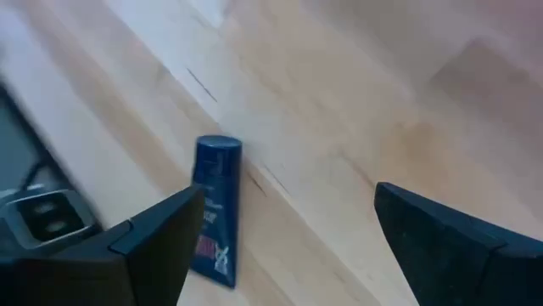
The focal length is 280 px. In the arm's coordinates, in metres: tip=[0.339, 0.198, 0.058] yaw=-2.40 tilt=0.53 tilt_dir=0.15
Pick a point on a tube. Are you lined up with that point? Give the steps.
Tube: pixel (215, 211)
Spot straight below the gripper: (332, 177)
Gap right in the picture ≈ -0.067 m
Gap up in the picture ≈ -0.023 m
Picture right, in the arm's axes = (cos(yaw), sin(yaw)) = (cos(-2.40), sin(-2.40)) = (-0.737, -0.675)
Picture up, in the arm's axes = (-sin(yaw), cos(yaw)) = (0.675, -0.737)
Move = gap right × picture right + gap up × picture up = -0.067 × (-0.737, -0.675) + (-0.023) × (0.675, -0.737) = (0.034, 0.062) m
New position = tip + move = (0.339, 0.198) + (0.034, 0.062) = (0.373, 0.260) m
Distance to move = √(0.034² + 0.062²) = 0.071 m
Lined up (within 0.02 m)? 0.071 ≥ 0.02, so no
